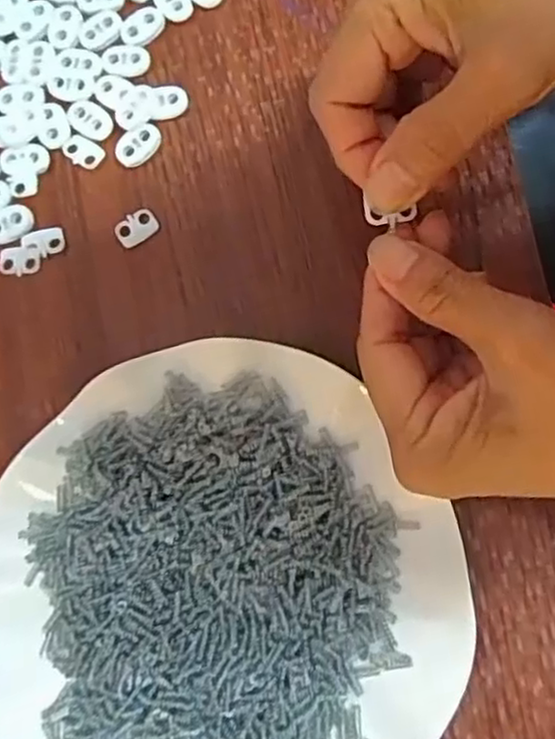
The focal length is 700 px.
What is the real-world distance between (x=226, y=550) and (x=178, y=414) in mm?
57

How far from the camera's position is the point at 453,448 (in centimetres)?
21.5

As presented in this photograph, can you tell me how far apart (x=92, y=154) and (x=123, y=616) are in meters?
0.198

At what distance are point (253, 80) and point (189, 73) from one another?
0.031m

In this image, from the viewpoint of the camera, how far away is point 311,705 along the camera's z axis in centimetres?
29.4

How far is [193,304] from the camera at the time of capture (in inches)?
12.64

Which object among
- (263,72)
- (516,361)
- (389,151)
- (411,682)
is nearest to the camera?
(516,361)

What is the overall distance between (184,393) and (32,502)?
7.5 centimetres

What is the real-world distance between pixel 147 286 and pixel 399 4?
0.173m

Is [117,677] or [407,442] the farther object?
[117,677]

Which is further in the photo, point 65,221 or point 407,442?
point 65,221

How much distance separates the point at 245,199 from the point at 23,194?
4.08 inches

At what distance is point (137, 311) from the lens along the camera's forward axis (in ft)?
1.063

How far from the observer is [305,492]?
0.296 m

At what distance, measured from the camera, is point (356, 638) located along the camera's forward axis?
0.294m

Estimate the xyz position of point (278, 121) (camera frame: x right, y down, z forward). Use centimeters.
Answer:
(0.1, -11.9, 31.8)

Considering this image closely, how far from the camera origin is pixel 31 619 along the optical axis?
31.0 centimetres

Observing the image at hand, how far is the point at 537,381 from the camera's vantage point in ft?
0.645

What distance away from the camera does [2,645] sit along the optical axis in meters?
0.312

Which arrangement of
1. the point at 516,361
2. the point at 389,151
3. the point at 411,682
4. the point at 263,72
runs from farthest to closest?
the point at 263,72, the point at 411,682, the point at 389,151, the point at 516,361

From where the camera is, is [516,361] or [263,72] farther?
[263,72]

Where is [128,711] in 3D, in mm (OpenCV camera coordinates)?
(-53, 124, 302)

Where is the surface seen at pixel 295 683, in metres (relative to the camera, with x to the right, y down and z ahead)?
(0.009, 0.116, 0.295)
